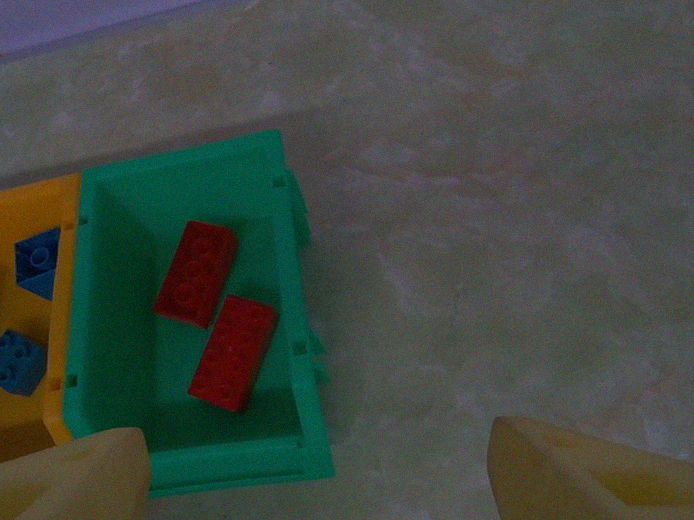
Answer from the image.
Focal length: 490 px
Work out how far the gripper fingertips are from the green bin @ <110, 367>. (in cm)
19.9 cm.
